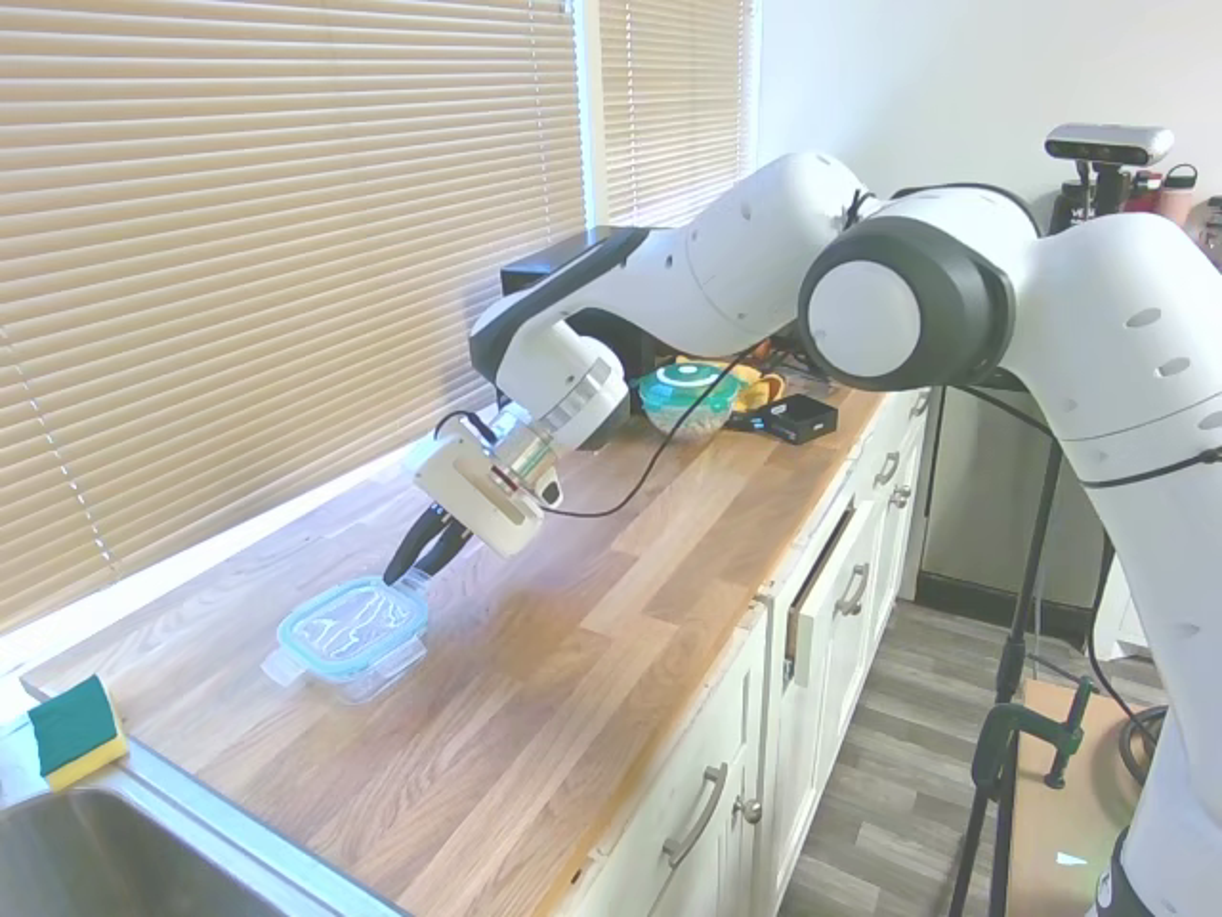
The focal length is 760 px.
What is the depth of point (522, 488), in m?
0.866
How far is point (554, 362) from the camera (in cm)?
73.3
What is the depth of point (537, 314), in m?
0.690
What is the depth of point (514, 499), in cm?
86.7
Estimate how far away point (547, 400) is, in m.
0.743
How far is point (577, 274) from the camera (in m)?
0.645
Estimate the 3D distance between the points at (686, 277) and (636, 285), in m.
0.048
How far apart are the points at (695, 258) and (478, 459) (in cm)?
34.6
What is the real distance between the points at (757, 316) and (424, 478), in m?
0.382
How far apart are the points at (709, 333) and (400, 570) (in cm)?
43.0
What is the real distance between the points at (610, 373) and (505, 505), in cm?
20.9
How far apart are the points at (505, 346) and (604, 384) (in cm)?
10.5
